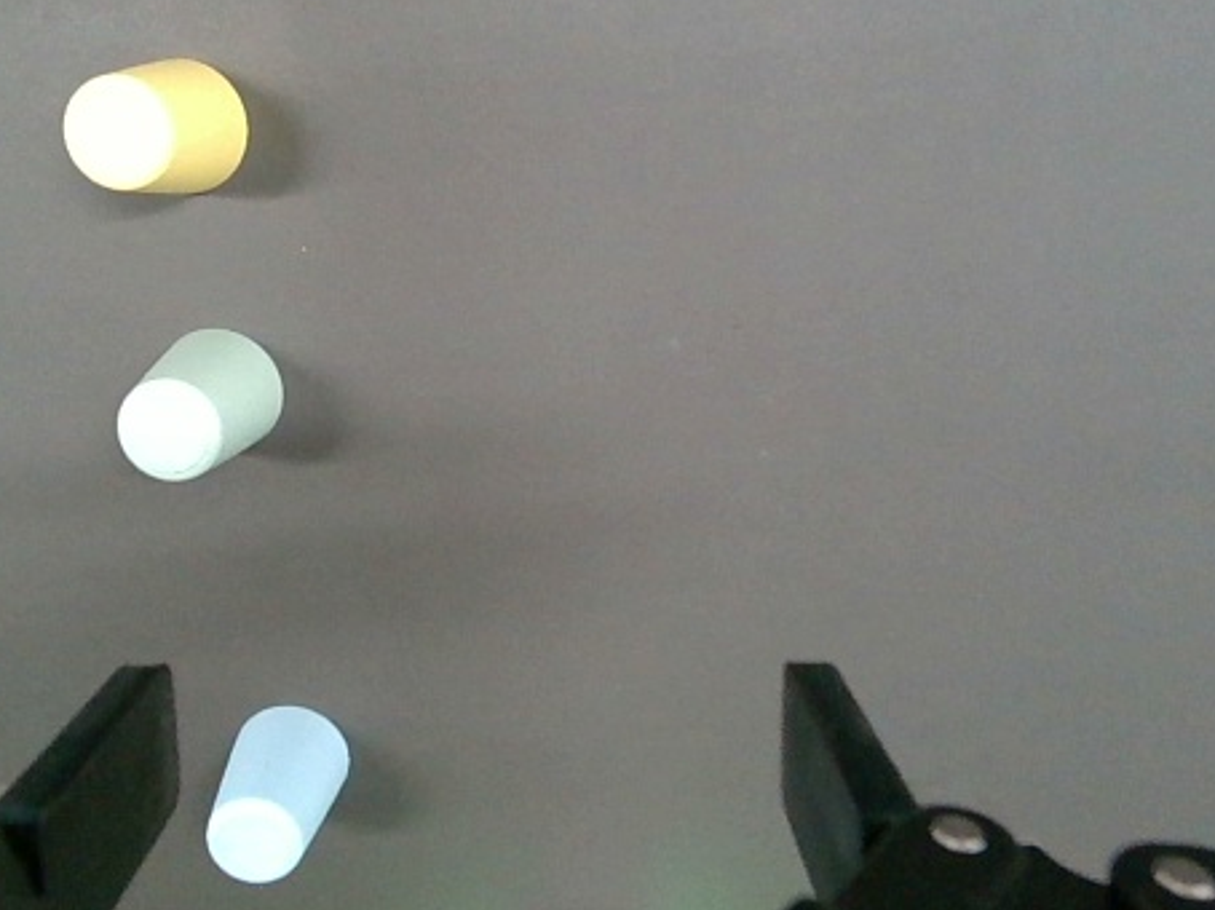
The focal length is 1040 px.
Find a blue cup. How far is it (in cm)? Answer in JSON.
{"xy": [276, 793], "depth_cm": 60.1}
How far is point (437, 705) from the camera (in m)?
0.671
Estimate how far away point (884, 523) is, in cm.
63.1
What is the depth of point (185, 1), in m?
0.575
